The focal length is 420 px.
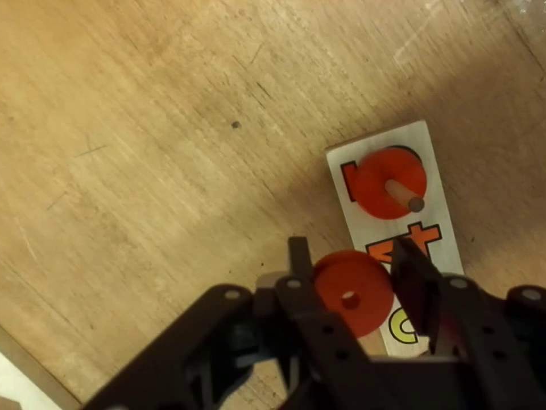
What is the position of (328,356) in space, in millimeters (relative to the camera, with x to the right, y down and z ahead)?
(12, 32, 87)

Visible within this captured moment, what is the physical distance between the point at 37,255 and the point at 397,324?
221 millimetres

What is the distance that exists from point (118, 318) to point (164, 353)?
0.187 meters

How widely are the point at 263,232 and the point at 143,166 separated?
7.8 centimetres

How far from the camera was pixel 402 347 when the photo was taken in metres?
0.252

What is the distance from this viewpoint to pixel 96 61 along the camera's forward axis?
224mm

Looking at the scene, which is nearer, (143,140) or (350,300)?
(350,300)

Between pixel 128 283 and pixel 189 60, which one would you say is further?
pixel 128 283

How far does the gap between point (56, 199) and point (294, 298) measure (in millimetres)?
186

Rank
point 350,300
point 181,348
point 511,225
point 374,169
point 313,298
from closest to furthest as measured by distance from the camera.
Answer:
point 181,348 < point 313,298 < point 350,300 < point 374,169 < point 511,225

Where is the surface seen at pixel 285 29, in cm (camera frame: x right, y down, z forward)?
(0.7, -9.0, 21.5)

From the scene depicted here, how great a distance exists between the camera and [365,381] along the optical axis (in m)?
0.078

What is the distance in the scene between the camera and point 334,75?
0.720ft

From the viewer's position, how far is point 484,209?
233mm

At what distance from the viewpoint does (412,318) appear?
0.144 m

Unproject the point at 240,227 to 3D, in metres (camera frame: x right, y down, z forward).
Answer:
(-0.019, 0.013, 0.243)

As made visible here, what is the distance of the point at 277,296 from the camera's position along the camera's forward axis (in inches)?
4.71

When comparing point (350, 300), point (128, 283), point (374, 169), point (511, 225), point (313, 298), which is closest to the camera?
point (313, 298)

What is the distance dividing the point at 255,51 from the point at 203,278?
13.3 cm

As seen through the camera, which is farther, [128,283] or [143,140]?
[128,283]

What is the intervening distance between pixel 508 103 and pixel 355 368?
0.634 ft

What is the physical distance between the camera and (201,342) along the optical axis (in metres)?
0.098

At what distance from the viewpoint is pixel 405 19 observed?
21.1 centimetres
